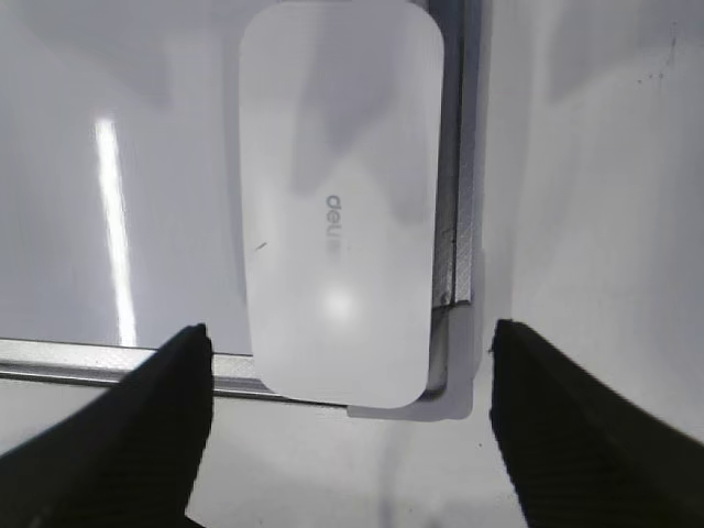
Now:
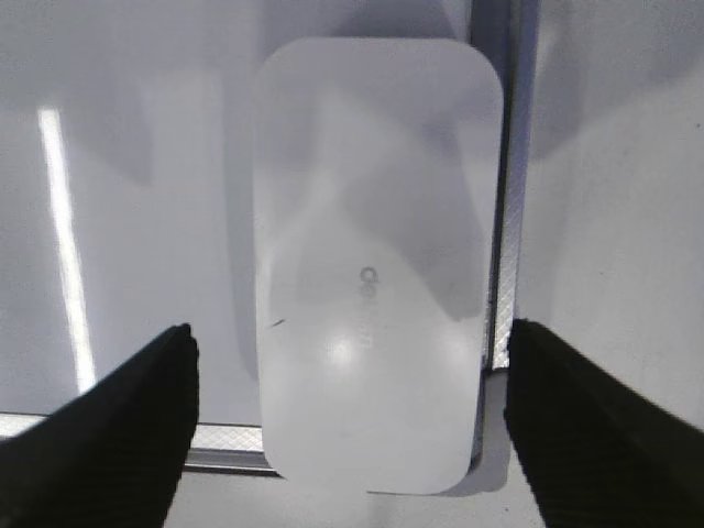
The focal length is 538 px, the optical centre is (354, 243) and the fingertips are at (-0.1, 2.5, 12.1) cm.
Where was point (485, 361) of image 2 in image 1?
[448, 295]
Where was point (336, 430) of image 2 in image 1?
[312, 344]
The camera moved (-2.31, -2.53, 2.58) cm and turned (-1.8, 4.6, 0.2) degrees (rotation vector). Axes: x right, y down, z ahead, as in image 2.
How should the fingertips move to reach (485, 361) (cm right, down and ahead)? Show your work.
In image 1: (448, 295)
Lens distortion: small
Without the rotation = (448, 295) rotated by (1.8, -4.6, -0.2) degrees = (404, 277)
Parallax in y = 277 - 361 = -84 px
Pixels from centre = 277 - 243 = 34 px
Depth = (focal length * move down - pixels from centre * move ahead) / parallax = (538 * (-2.53) - 34 * 2.58) / (-84) = (-1361.14 - 87.72) / (-84) = -1448.86 / (-84) = 17.2 cm
Right of the camera = (x - centre x) * depth / focal length = (485 - 354) * 17.2 / 538 = 4.2 cm
Down from the camera = (y - centre y) * depth / focal length = (361 - 243) * 17.2 / 538 = 3.8 cm
Offset = (right, down, depth) - fingertips = (4.2, 3.8, 17.2) - (-0.1, 2.5, 12.1) = (4.3, 1.3, 5.1) cm
Between the fingers? no
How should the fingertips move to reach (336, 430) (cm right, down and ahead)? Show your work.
In image 1: (312, 344)
Lens distortion: small
Without the rotation = (312, 344) rotated by (1.8, -4.6, -0.2) degrees = (269, 328)
Parallax in y = 328 - 430 = -102 px
Pixels from centre = 328 - 243 = 85 px
Depth = (focal length * move down - pixels from centre * move ahead) / parallax = (538 * (-2.53) - 85 * 2.58) / (-102) = (-1361.14 - 219.3) / (-102) = -1580.44 / (-102) = 15.5 cm
Right of the camera = (x - centre x) * depth / focal length = (336 - 354) * 15.5 / 538 = -0.5 cm
Down from the camera = (y - centre y) * depth / focal length = (430 - 243) * 15.5 / 538 = 5.4 cm
Offset = (right, down, depth) - fingertips = (-0.5, 5.4, 15.5) - (-0.1, 2.5, 12.1) = (-0.4, 2.9, 3.4) cm
Between the fingers? no
